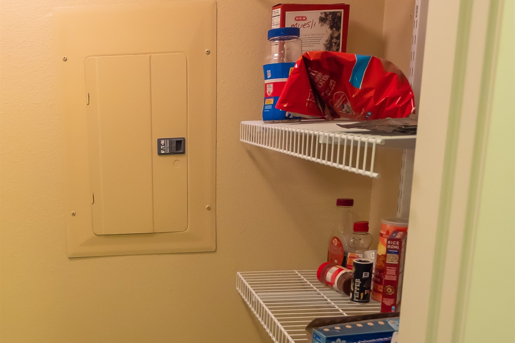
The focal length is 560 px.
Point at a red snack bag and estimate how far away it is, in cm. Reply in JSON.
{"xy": [346, 87], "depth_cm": 108.2}
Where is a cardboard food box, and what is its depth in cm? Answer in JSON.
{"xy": [393, 272], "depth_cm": 110.0}
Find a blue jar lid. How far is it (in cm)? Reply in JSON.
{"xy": [284, 31], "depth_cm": 122.2}
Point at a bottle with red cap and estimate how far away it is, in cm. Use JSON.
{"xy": [340, 233], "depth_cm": 143.7}
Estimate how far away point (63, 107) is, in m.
1.408
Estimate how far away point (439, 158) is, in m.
0.763
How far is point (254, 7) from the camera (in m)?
1.421
